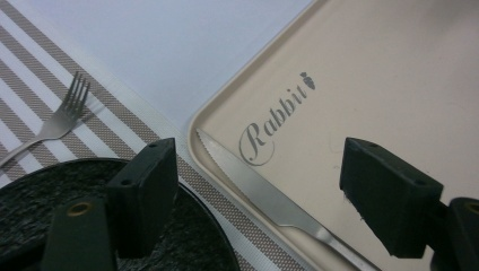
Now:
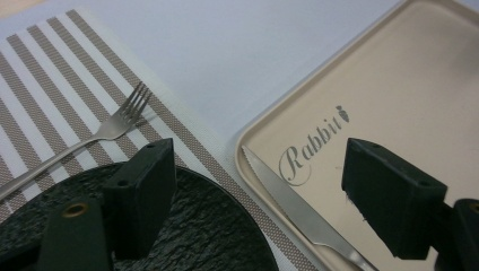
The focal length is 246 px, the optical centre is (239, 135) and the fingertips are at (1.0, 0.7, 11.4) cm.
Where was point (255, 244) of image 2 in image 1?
[211, 234]
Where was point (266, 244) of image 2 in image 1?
[221, 233]
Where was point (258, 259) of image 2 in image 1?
[214, 249]
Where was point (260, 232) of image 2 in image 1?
[214, 220]
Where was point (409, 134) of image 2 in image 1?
[382, 96]
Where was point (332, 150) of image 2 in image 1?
[297, 123]
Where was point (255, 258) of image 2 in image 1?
[212, 249]
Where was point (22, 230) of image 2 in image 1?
out of view
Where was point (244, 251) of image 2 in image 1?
[200, 243]
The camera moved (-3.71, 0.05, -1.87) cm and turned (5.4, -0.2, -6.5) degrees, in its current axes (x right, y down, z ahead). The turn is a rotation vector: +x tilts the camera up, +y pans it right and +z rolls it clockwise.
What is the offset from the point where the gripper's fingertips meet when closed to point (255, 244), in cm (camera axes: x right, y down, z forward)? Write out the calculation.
In image 1: (211, 234)
Lens distortion: small
With the camera's turn undone = (211, 234) rotated by (-5.4, 0.2, 6.5) degrees = (198, 258)
Shift in x = 198 - 255 = -57 px
Pixels from centre = 198 - 239 = -41 px
Depth = (focal length * move right - pixels from centre * move ahead) / shift = (246 * (-3.71) - (-41) * (-1.87)) / (-57) = (-912.66 - 76.67) / (-57) = -989.33 / (-57) = 17.4 cm
Right of the camera = (x - centre x) * depth / focal length = (255 - 239) * 17.4 / 246 = 1.1 cm
Down from the camera = (y - centre y) * depth / focal length = (244 - 135) * 17.4 / 246 = 7.7 cm
Offset = (right, down, depth) - fingertips = (1.1, 7.7, 17.4) - (1.0, 0.7, 11.4) = (0.1, 7.0, 6.0) cm
Would closing now pinch that exact spot? no
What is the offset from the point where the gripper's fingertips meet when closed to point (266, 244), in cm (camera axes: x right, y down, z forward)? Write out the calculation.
In image 1: (221, 233)
Lens distortion: small
With the camera's turn undone = (221, 233) rotated by (-5.4, 0.2, 6.5) degrees = (208, 258)
Shift in x = 208 - 266 = -58 px
Pixels from centre = 208 - 239 = -31 px
Depth = (focal length * move right - pixels from centre * move ahead) / shift = (246 * (-3.71) - (-31) * (-1.87)) / (-58) = (-912.66 - 57.97) / (-58) = -970.63 / (-58) = 16.7 cm
Right of the camera = (x - centre x) * depth / focal length = (266 - 239) * 16.7 / 246 = 1.8 cm
Down from the camera = (y - centre y) * depth / focal length = (244 - 135) * 16.7 / 246 = 7.4 cm
Offset = (right, down, depth) - fingertips = (1.8, 7.4, 16.7) - (1.0, 0.7, 11.4) = (0.8, 6.7, 5.3) cm
Would closing now pinch that exact spot? no
